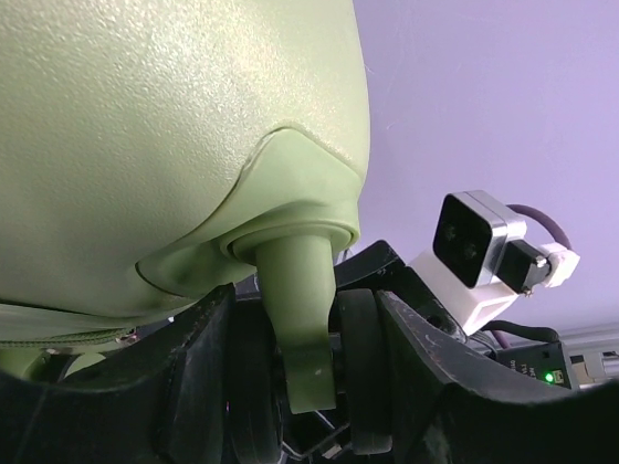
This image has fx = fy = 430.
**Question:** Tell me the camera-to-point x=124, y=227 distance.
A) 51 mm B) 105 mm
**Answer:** B)

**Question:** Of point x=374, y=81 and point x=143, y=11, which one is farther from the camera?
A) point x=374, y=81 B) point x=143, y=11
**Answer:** A)

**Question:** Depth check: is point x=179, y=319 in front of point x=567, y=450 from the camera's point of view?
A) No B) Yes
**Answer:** A)

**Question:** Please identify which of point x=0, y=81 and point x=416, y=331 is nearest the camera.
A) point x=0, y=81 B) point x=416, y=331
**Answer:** A)

